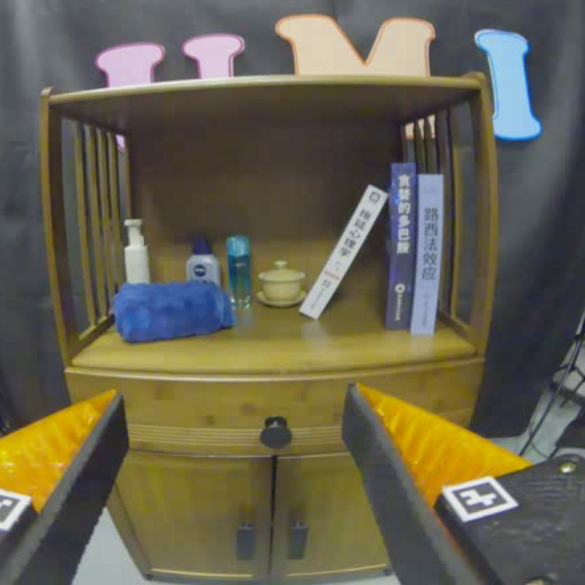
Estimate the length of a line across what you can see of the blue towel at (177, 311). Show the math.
Physical size ~ 17.4 cm
Endpoints: (114, 314), (231, 309)
Apparent size = sqrt((231 - 114)**2 + (314 - 309)**2) = 117 px
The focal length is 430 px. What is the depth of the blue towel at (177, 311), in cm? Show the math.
Depth = focal length * physical size / apparent size = 430 * 17.4 / 117 = 63.9 cm
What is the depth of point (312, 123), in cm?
77.7
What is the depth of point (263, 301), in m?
0.767
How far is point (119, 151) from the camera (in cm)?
81.8
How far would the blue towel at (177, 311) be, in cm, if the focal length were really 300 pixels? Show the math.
Depth = focal length * physical size / apparent size = 300 * 17.4 / 117 = 44.6 cm
